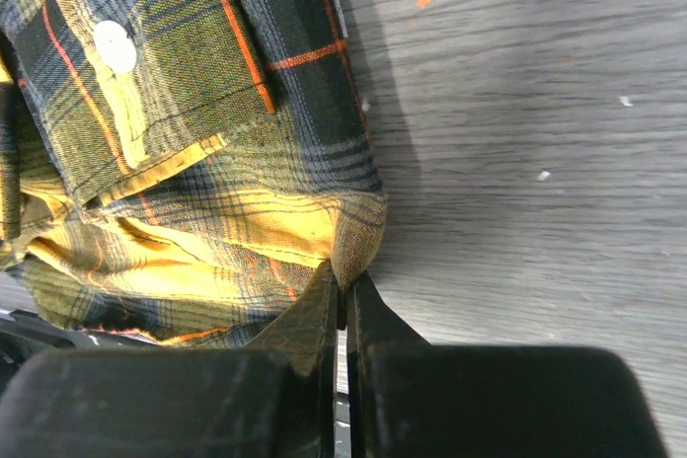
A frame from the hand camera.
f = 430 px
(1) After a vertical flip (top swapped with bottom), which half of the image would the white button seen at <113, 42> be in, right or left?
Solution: left
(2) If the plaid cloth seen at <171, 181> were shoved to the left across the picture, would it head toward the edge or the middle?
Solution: the edge
